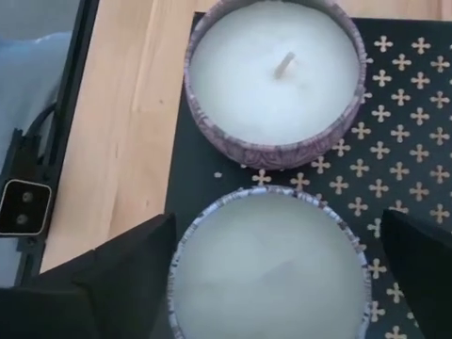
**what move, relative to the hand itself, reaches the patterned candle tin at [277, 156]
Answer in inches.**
Left: 0.1 in, up: 1.0 in, forward: 0.0 in.

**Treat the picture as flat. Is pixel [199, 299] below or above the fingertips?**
Below.

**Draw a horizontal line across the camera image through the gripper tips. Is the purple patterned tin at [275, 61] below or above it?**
Above.

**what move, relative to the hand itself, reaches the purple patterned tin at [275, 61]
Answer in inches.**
Left: 0.1 in, up: 2.1 in, forward: 0.6 in.

